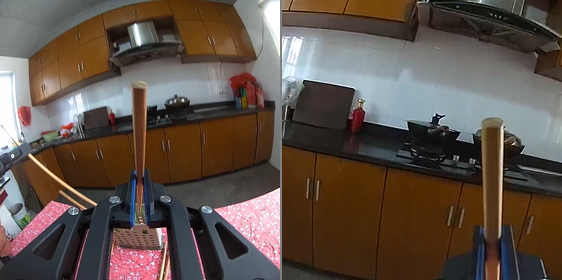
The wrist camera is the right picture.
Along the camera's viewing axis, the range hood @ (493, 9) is 134 centimetres out.
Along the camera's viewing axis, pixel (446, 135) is 150 centimetres out.
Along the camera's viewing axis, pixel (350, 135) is 171 centimetres out.
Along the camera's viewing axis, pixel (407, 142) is 181 centimetres out.
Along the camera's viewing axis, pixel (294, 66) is 188 centimetres out.
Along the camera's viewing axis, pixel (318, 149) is 133 centimetres out.
